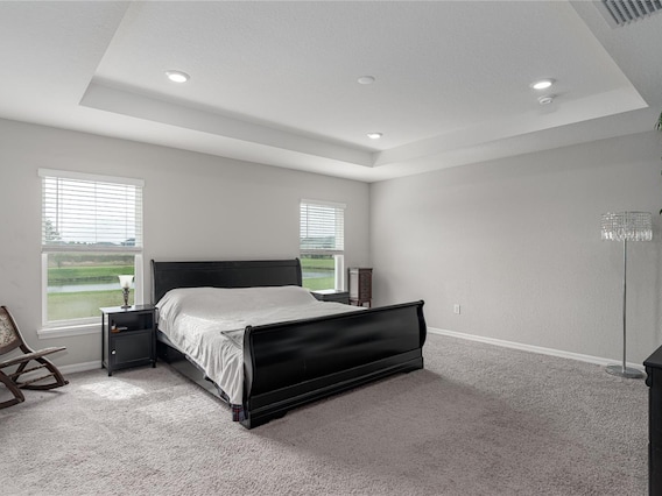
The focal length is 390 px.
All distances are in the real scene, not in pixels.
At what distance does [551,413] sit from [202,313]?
3.25 metres

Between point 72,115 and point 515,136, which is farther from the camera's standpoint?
point 515,136

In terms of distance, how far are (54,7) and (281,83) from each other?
1693mm

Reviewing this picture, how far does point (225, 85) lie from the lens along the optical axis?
3.45 metres

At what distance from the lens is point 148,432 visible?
273 centimetres

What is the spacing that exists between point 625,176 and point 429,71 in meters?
2.72

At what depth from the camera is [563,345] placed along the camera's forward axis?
4.68 meters

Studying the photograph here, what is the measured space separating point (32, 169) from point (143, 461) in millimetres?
3111

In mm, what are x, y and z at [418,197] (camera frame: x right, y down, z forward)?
(1404, -808, 6241)

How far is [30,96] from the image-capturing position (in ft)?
10.5

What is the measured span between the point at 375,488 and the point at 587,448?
1.46m

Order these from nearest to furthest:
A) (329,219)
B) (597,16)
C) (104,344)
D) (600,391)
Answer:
(597,16), (600,391), (104,344), (329,219)

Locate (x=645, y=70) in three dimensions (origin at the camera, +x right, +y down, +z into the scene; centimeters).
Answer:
(219, -124, 271)

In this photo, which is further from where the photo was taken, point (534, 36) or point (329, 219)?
point (329, 219)

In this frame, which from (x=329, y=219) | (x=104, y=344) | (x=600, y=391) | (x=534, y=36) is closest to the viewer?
(x=534, y=36)

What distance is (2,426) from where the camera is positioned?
281 centimetres

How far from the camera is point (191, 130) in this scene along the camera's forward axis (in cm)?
405

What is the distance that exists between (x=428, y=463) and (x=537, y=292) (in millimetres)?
3354

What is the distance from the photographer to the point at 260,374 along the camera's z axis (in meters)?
2.83

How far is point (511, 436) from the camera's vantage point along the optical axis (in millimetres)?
2667

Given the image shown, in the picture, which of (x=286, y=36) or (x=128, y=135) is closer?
(x=286, y=36)

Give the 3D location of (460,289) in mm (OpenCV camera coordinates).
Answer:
(1892, 602, 5694)

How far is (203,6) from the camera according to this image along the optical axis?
2.31 m
